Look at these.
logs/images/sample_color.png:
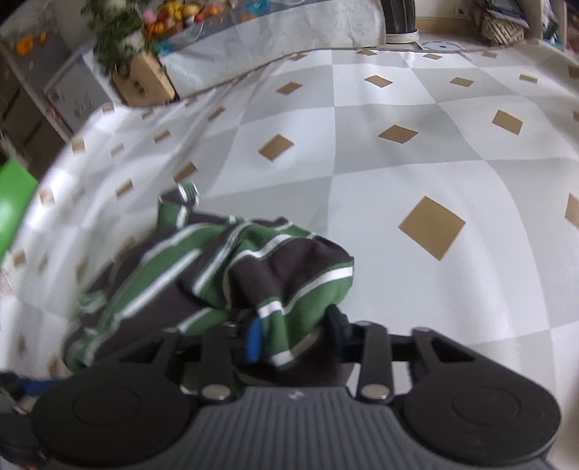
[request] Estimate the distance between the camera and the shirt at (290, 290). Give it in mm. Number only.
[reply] 139
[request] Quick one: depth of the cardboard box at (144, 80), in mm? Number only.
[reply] 1119
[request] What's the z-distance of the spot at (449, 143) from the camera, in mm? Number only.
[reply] 271
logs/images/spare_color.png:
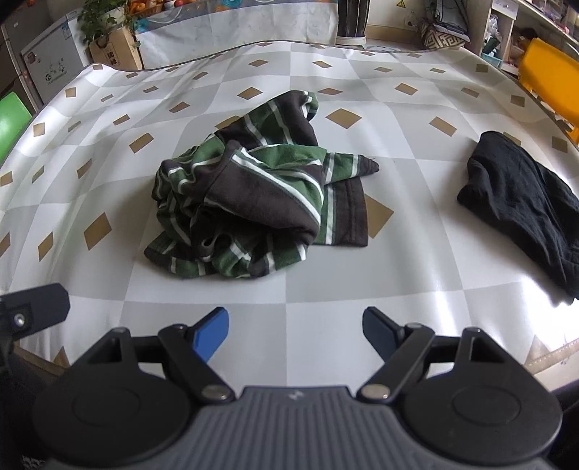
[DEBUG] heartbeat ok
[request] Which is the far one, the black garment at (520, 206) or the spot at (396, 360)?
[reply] black garment at (520, 206)
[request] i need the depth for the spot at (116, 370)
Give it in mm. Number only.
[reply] 57
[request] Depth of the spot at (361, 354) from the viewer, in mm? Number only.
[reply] 204
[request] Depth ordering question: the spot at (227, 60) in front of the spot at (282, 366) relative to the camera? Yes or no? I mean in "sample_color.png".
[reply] No
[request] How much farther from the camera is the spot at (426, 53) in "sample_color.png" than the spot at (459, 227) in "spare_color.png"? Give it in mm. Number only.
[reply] 232
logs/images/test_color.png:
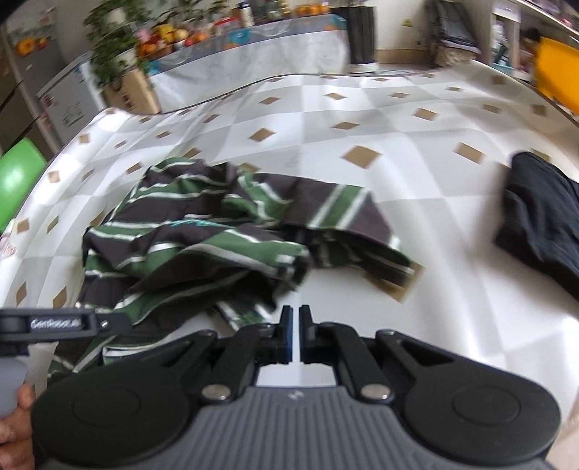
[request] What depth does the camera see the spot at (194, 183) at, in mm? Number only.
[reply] 361
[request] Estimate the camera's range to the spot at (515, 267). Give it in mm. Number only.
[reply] 205
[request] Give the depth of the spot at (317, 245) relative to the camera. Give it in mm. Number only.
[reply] 255
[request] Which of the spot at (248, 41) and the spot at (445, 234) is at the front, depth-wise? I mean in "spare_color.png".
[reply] spot at (445, 234)
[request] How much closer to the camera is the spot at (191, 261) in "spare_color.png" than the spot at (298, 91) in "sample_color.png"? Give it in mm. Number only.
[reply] 195
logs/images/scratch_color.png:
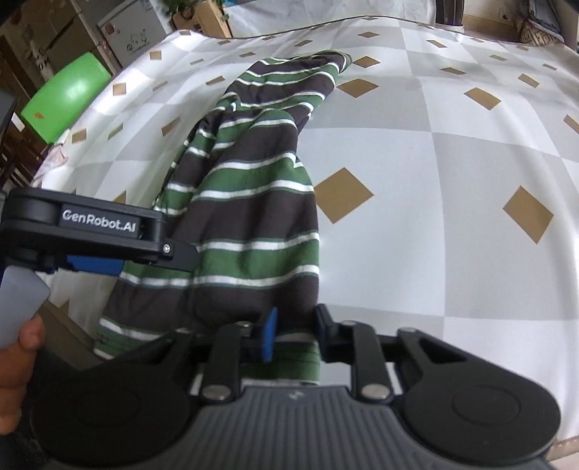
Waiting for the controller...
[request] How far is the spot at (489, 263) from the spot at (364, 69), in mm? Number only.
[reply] 409
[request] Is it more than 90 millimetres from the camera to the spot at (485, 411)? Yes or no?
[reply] No
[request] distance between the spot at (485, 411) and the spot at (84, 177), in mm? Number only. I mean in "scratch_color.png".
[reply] 620
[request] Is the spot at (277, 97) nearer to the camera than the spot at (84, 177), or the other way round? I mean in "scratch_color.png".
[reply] spot at (277, 97)
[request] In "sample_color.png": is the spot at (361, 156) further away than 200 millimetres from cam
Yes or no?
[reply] Yes
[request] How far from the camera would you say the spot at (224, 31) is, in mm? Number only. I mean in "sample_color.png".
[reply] 1030
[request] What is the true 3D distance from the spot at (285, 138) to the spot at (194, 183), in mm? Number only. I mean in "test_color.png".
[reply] 214
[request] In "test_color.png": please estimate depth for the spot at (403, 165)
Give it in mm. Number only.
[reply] 324
